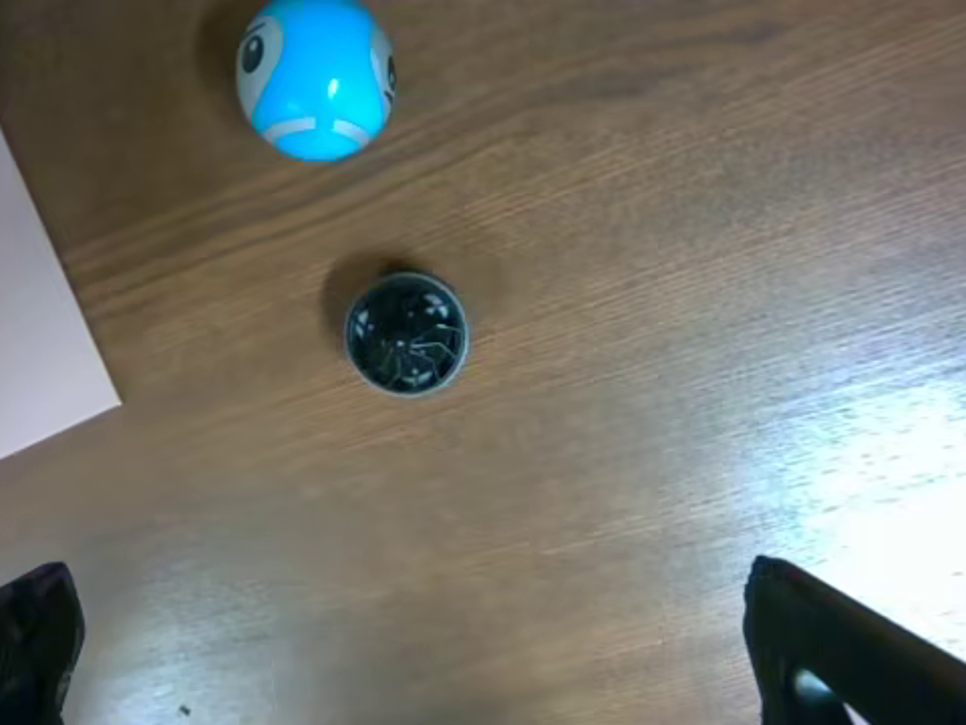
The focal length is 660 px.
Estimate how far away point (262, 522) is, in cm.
32.7
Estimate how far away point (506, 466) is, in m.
0.302
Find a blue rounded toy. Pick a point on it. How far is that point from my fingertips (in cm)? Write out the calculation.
Where the fingertips would meet: at (393, 600), depth: about 9.5 cm
Blue rounded toy: at (312, 63), depth: about 22.4 cm
Ahead = object depth - fingertip depth = 22.4 - 9.5 = 12.9 cm
Right of the fingertips: about -2.8 cm
Down from the fingertips: about -13.7 cm
Distance = sqrt(ahead^2 + right^2 + down^2) = sqrt(12.9^2 + (-2.8)^2 + (-13.7)^2) = 19.0 cm
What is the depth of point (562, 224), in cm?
27.7
